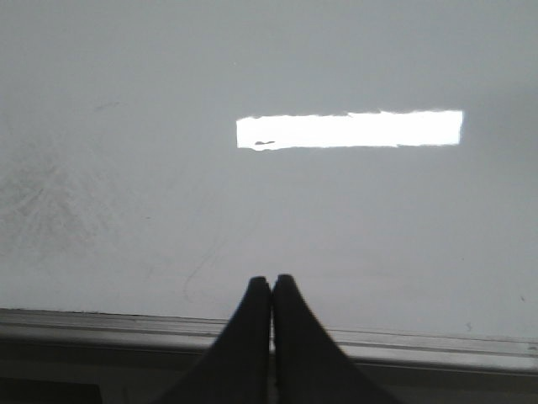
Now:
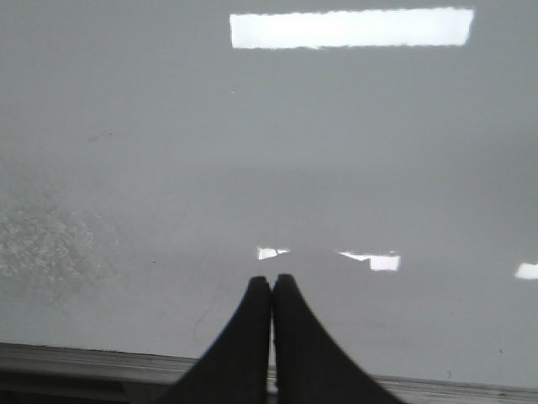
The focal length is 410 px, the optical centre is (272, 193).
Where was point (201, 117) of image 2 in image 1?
[204, 83]
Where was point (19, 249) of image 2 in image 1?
[11, 210]
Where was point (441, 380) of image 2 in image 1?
[459, 333]
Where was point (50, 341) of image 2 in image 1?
[28, 304]
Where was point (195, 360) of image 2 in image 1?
[184, 320]
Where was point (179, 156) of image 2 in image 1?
[181, 117]
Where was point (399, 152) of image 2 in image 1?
[394, 105]
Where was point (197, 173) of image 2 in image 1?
[197, 132]
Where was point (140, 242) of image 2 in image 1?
[136, 199]
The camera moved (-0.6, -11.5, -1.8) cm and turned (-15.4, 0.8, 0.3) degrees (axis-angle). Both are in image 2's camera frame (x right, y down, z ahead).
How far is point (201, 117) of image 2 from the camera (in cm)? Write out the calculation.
Same point in image 1: (204, 83)
Lens distortion: small
Without the rotation = (204, 83) rotated by (15.4, -0.8, -0.3) degrees = (189, -48)
Parallax in y = -48 - 117 = -165 px
Pixels from centre = -48 - 193 = -241 px
Depth = (focal length × move down - pixels from centre × move ahead) / parallax = (410 × (-11.5) - (-241) × (-1.8)) / (-165) = (-4715 - 433.8) / (-165) = -5148.8 / (-165) = 31.2 cm
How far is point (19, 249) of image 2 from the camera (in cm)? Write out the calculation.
Same point in image 1: (11, 210)
Lens distortion: small
Without the rotation = (11, 210) rotated by (15.4, -0.8, -0.3) degrees = (-4, 99)
Parallax in y = 99 - 249 = -150 px
Pixels from centre = 99 - 193 = -94 px
Depth = (focal length × move down - pixels from centre × move ahead) / parallax = (410 × (-11.5) - (-94) × (-1.8)) / (-150) = (-4715 - 169.2) / (-150) = -4884.2 / (-150) = 32.6 cm
